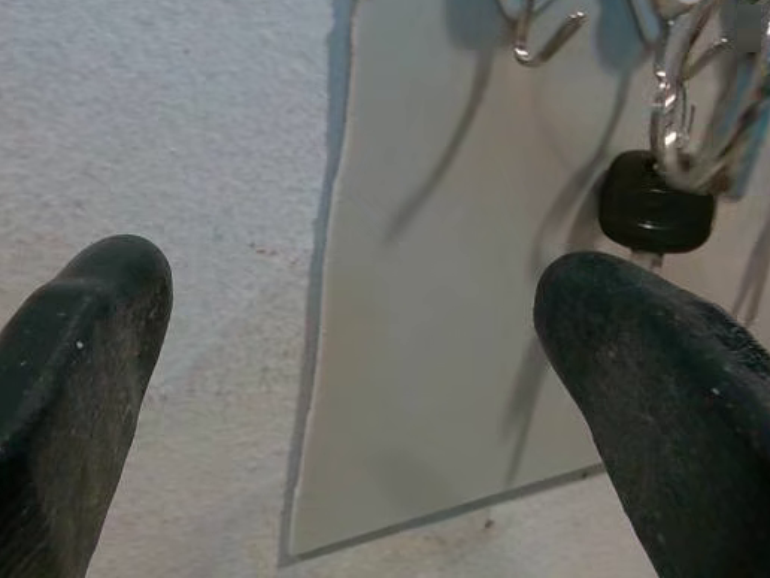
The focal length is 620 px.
For my lab report, what is the width of the black-headed key at 657,200? Use a full sentence.
A grasp on the black-headed key at 657,200 requires a jaw opening of about 0.025 meters.
